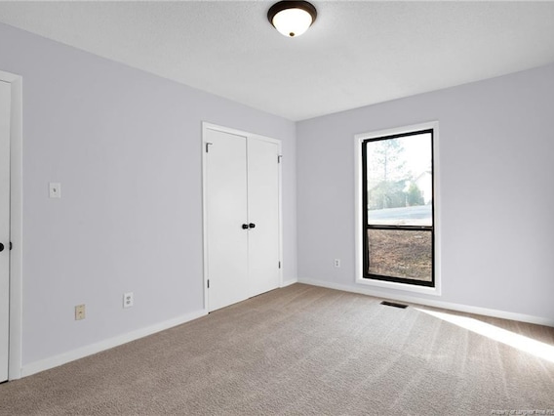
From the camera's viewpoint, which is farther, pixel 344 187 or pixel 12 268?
pixel 344 187

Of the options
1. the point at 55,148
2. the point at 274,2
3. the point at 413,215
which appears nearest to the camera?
the point at 274,2

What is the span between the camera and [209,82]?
11.1 ft

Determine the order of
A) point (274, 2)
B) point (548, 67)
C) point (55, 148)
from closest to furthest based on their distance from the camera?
point (274, 2) < point (55, 148) < point (548, 67)

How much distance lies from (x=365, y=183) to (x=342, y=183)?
0.31m

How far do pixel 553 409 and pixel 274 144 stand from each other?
151 inches

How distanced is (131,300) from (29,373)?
2.76 feet

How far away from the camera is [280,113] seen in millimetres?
4504

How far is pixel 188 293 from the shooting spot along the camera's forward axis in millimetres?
3421

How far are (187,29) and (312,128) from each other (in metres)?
2.67

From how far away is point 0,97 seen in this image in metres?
2.26

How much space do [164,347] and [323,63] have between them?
2.91m

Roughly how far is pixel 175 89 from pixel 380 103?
2.51 meters

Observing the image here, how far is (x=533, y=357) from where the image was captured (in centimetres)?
240

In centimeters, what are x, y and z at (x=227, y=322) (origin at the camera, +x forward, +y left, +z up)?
(330, 51, -119)

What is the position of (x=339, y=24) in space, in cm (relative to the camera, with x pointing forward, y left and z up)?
(229, -46, 133)

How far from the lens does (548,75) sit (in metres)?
2.94

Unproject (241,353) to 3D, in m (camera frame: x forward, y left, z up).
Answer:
(2.61, 0.29, -1.19)

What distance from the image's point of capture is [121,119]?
2.91m

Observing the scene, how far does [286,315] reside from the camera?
3467 millimetres

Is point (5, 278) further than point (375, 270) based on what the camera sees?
No

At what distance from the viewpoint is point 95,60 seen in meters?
2.74
